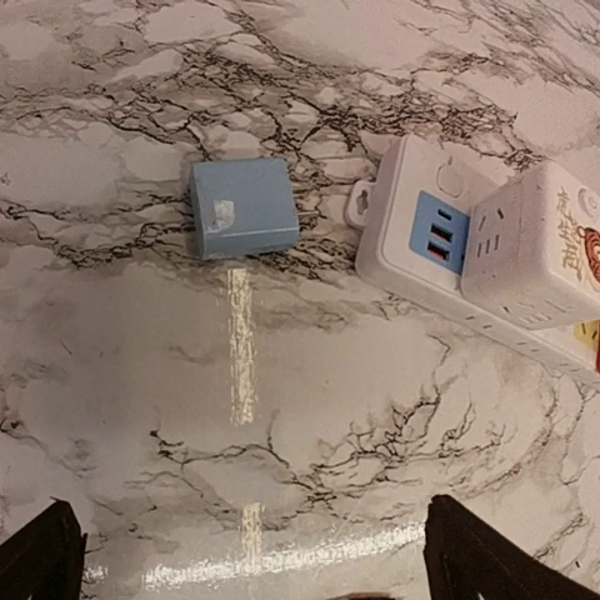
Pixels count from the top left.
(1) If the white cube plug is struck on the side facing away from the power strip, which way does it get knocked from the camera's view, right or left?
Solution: left
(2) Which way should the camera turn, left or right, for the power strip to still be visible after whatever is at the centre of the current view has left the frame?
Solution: right
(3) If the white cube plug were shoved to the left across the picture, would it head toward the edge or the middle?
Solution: the middle
